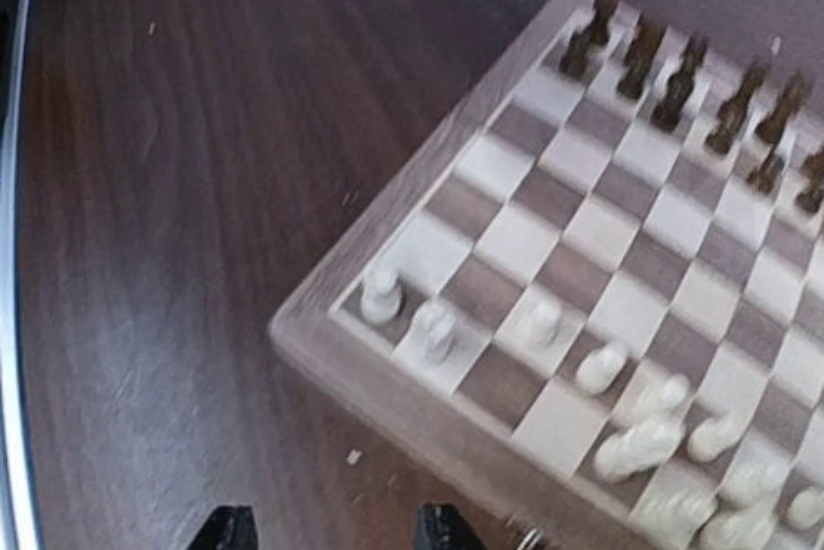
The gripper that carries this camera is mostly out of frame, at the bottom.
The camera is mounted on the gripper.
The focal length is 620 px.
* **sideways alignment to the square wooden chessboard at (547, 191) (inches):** right by 4
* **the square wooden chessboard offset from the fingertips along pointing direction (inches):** 8
